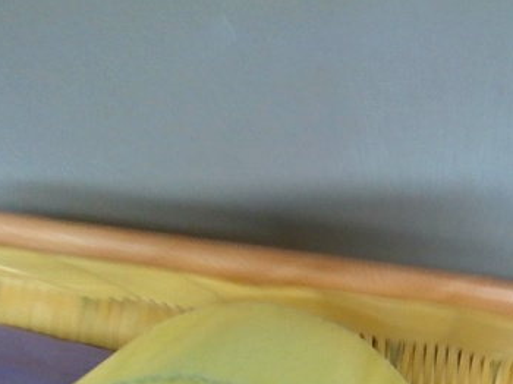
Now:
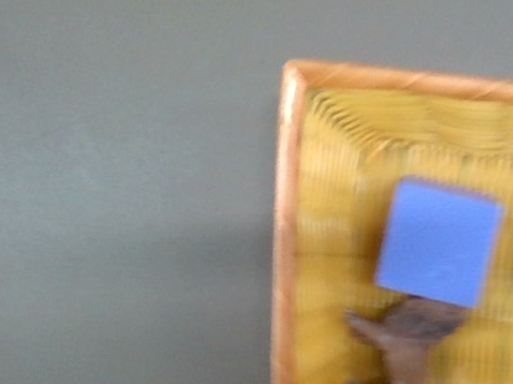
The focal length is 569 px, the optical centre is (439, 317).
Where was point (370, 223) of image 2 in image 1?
out of view
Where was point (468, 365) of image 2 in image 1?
out of view
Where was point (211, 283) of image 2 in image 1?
out of view
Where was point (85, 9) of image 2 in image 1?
out of view
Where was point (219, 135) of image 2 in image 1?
out of view
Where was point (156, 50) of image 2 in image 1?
out of view
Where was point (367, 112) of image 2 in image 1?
out of view
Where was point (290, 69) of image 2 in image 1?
out of view
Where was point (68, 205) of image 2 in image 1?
out of view
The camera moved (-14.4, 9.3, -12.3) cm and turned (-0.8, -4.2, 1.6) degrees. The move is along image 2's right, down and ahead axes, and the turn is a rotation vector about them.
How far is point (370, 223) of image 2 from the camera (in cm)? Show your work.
Same point in image 1: out of view, so can't triangulate
Estimated depth: about 38.0 cm
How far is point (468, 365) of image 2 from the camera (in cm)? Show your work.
Same point in image 1: out of view, so can't triangulate
Estimated depth: about 40.2 cm
